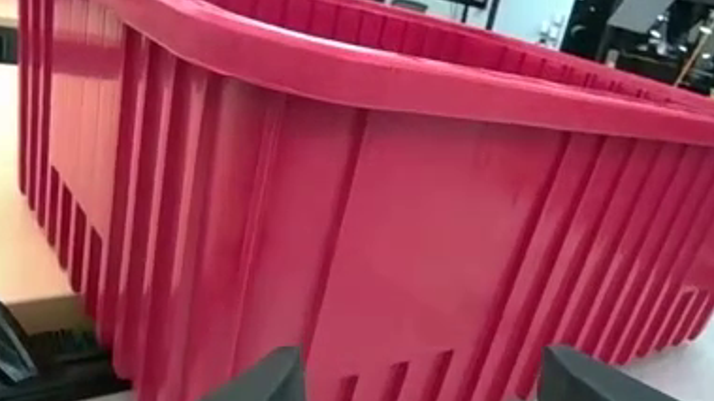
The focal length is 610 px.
How far forward of the tool tip is the red bin at (379, 208), along the tool axis?
Options: 8 cm | 13 cm
13 cm
